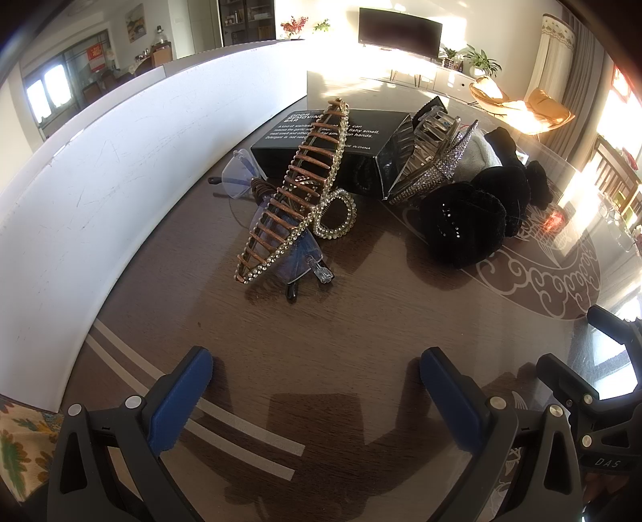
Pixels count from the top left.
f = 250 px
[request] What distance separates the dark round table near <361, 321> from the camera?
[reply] Around 5.0 inches.
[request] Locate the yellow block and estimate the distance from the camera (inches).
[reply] Yellow block not found.
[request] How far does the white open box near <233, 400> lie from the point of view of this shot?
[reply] No white open box in view.
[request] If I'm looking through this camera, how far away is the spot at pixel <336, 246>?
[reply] Around 6.0 inches.
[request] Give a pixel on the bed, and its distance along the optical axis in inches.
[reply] Not in this picture.
